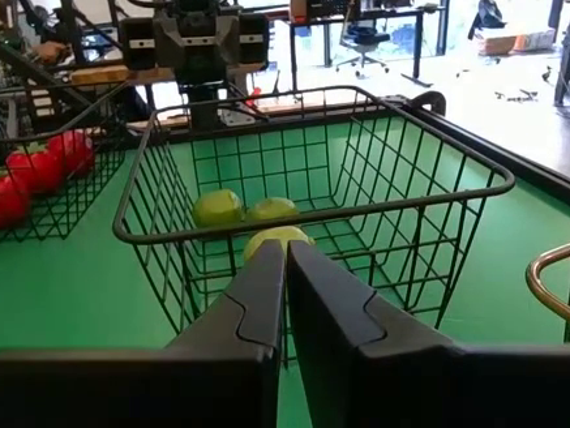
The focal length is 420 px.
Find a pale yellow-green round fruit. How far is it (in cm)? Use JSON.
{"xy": [270, 206], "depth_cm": 41.0}
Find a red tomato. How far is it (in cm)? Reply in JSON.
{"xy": [69, 146], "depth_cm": 63.0}
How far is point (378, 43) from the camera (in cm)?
367.7
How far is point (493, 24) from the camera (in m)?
3.872
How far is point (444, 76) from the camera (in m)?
4.206
